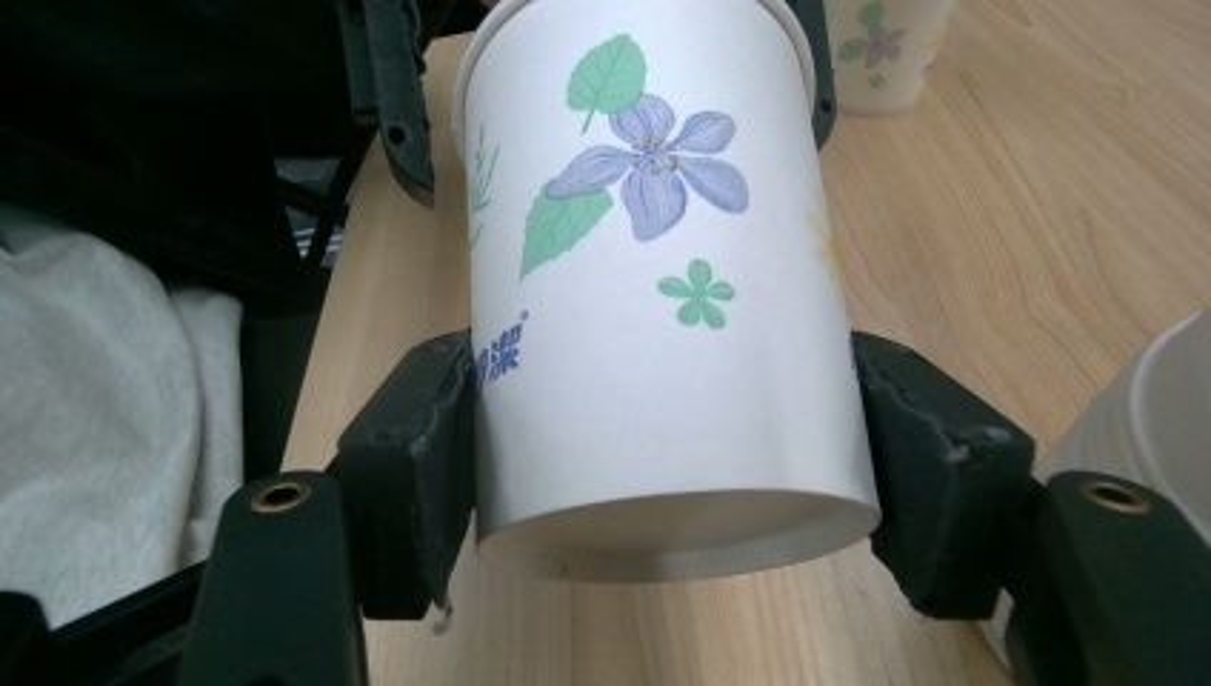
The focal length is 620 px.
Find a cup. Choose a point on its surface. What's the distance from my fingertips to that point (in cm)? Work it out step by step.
Where the fingertips would meet: pixel (653, 378), depth ~ 11.2 cm
Cup: pixel (675, 453), depth ~ 6.4 cm
Forward = object depth - fingertip depth = 6.4 - 11.2 = -4.8 cm
Right of the fingertips ~ -0.2 cm
Down from the fingertips ~ 0.5 cm
Straight-line distance = sqrt(forward**2 + right**2 + down**2) = sqrt((-4.8)**2 + (-0.2)**2 + 0.5**2) = 4.8 cm
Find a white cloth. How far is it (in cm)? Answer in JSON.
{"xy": [118, 350], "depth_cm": 28.0}
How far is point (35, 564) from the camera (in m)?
0.22
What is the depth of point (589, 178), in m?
0.08
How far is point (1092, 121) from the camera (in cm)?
30.3
